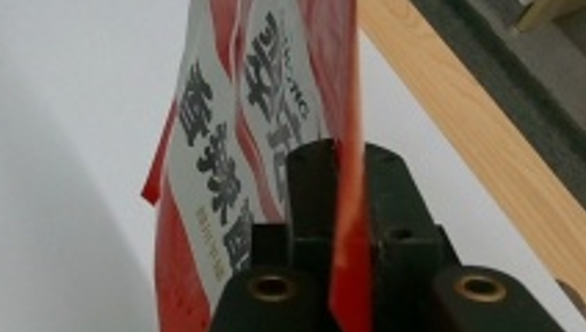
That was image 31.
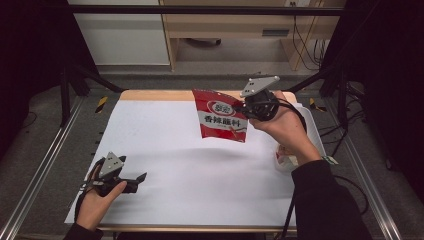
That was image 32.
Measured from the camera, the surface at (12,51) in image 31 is 14.9 in away.
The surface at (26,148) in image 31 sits 13.6 in from the camera.
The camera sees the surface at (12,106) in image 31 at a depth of 14.1 in.
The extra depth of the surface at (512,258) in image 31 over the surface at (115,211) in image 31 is 2.3 in.
